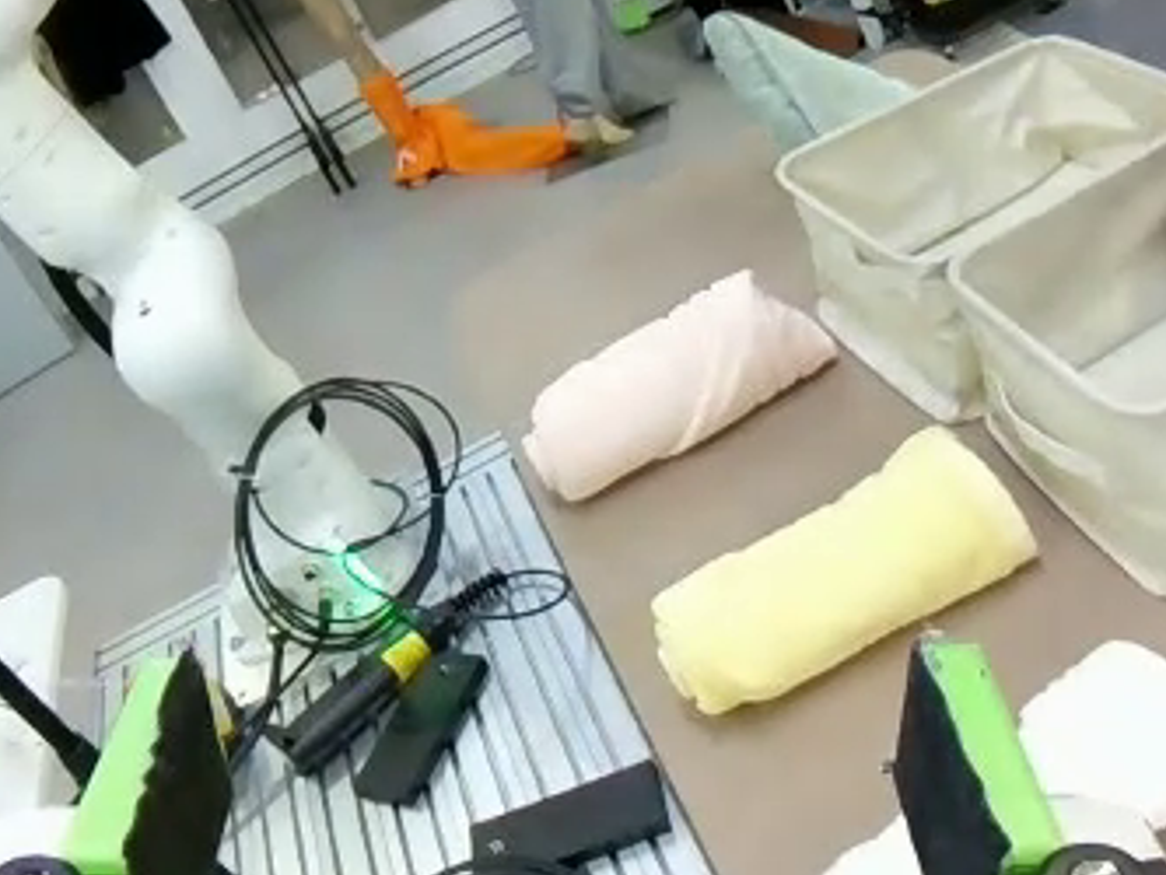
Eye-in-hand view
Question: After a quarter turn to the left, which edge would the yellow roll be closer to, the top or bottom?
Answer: top

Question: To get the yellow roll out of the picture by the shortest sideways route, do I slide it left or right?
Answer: right

